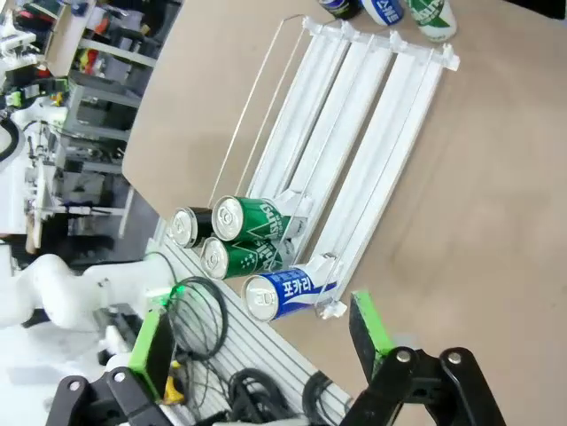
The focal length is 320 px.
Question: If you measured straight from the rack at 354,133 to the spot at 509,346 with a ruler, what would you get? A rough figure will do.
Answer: Roughly 34 cm.

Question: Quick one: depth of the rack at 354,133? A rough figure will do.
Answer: Roughly 41 cm.

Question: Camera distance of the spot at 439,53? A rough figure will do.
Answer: Roughly 34 cm.

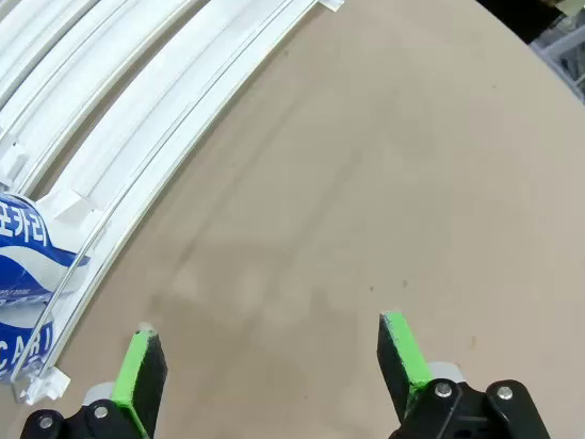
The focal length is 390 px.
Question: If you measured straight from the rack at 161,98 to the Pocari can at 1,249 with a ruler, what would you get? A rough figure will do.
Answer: Roughly 16 cm.

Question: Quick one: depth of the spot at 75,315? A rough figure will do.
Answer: Roughly 21 cm.

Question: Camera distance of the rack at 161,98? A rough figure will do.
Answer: Roughly 25 cm.

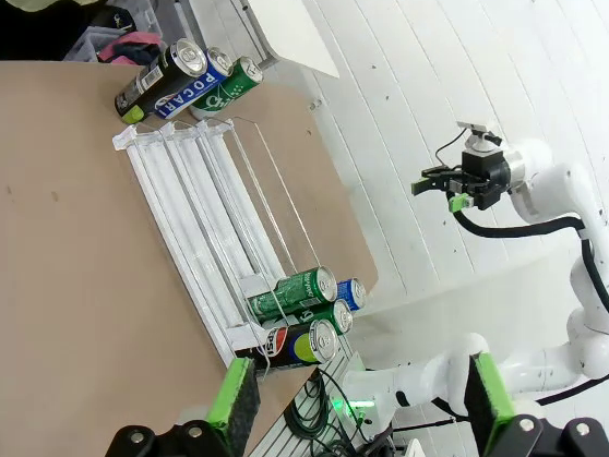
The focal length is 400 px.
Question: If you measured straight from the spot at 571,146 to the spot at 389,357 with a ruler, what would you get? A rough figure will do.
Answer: Roughly 152 cm.

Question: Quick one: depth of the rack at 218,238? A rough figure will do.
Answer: Roughly 58 cm.

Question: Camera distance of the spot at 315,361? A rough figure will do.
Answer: Roughly 45 cm.

